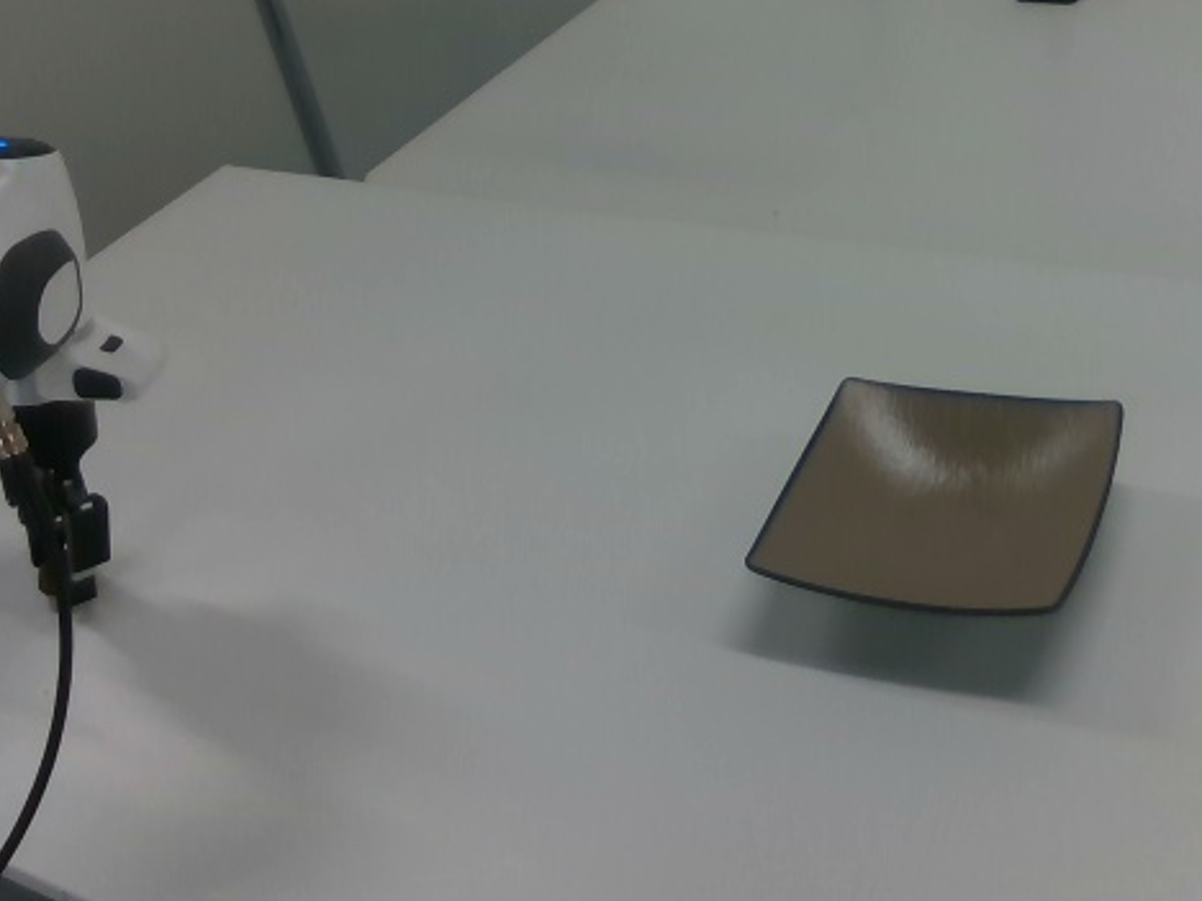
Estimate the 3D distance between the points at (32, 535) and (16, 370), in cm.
26.5
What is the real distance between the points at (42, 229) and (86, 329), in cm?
10.2
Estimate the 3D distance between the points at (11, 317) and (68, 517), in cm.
20.4
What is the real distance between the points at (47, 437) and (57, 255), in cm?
16.4
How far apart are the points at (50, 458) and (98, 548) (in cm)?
7.8
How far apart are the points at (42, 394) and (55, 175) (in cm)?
15.6
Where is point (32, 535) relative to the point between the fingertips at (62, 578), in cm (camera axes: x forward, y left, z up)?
0.3, 2.5, 3.3
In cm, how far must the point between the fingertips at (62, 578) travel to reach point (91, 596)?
4.4
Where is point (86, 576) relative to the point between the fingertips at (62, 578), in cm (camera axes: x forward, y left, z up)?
-3.8, -3.3, 0.8
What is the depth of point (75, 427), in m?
1.117
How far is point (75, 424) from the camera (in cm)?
111.6
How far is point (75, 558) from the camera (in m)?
1.123
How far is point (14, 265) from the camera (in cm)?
97.1
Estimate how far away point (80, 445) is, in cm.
112.6
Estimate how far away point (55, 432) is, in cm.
110.6
